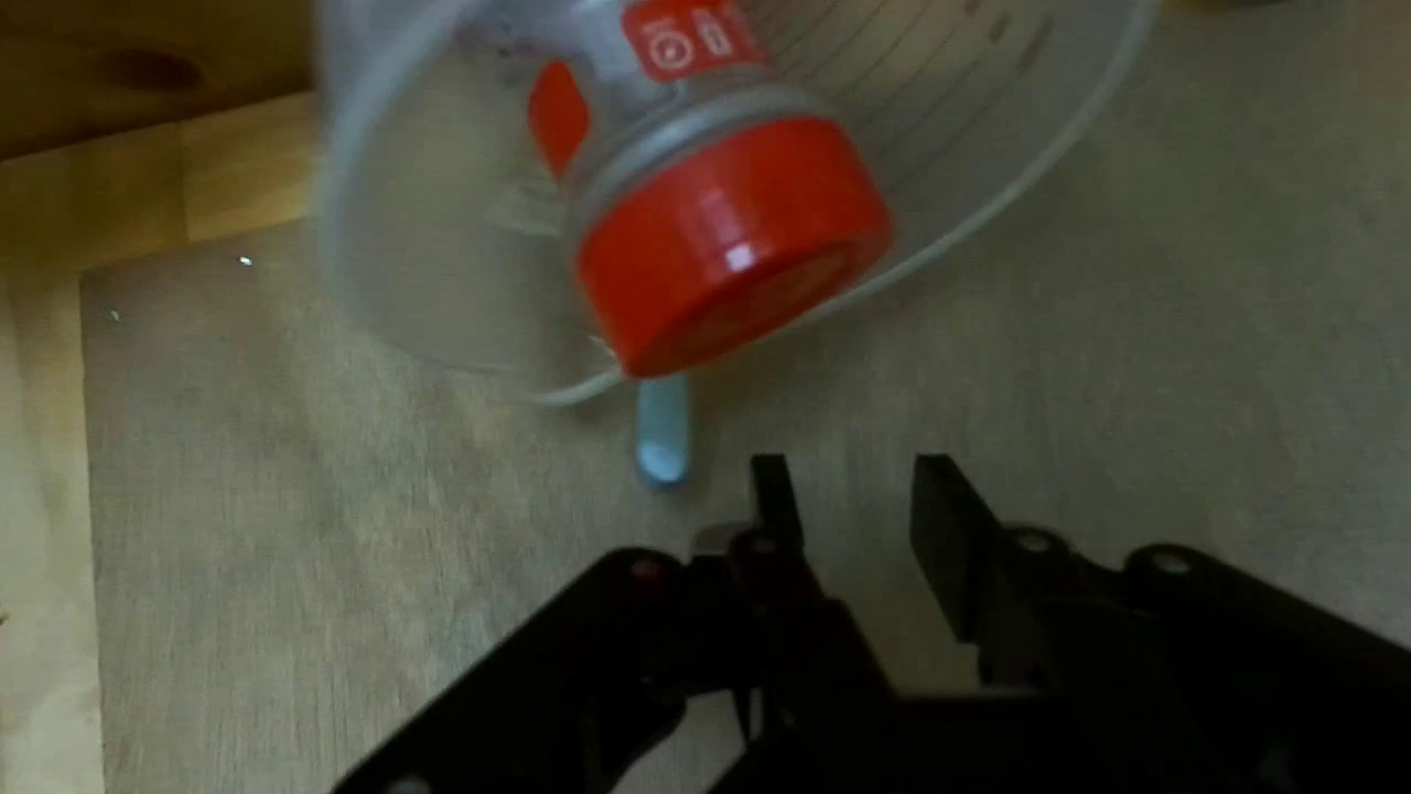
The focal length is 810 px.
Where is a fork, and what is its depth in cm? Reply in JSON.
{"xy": [664, 432], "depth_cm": 22.2}
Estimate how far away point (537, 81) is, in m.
0.121
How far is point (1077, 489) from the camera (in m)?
0.215
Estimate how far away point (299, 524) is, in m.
0.233
